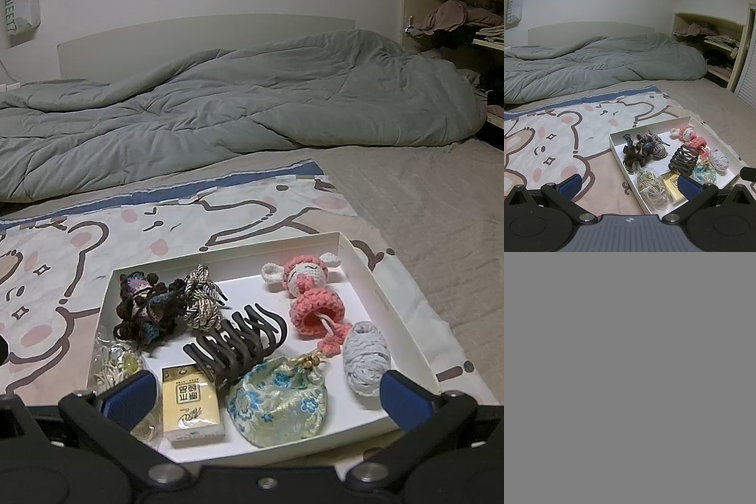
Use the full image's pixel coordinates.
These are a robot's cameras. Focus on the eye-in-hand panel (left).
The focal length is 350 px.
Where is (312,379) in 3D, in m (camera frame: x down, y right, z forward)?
(0.117, 0.056, 0.302)

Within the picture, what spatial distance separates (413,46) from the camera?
121.8 cm

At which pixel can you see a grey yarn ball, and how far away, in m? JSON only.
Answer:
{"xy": [366, 361], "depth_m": 0.292}

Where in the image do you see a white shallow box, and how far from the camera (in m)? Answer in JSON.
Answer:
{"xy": [385, 313], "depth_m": 0.353}

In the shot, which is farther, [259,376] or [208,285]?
[208,285]

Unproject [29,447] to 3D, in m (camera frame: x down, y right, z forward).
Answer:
(0.038, -0.047, 0.052)

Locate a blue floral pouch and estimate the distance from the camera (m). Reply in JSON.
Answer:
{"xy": [278, 402], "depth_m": 0.281}

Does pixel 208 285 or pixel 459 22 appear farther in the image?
pixel 459 22

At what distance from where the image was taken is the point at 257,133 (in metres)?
0.853

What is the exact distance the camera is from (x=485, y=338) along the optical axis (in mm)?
364

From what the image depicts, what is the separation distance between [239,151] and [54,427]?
0.844 metres

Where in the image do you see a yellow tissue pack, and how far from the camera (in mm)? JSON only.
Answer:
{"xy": [188, 402], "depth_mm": 290}

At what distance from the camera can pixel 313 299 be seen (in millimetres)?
354

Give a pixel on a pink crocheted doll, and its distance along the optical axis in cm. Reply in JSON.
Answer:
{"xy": [310, 300], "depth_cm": 35.6}

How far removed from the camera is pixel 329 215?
557 mm

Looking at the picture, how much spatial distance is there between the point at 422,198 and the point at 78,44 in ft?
4.184

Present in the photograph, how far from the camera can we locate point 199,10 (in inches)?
41.93

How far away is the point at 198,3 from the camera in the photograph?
3.430ft

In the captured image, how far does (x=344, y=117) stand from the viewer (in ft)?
2.859

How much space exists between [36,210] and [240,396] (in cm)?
74.4

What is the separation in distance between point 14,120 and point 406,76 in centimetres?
123.4

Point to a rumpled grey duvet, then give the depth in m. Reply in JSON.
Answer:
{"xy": [193, 118], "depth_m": 0.843}

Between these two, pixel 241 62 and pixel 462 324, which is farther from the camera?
pixel 241 62
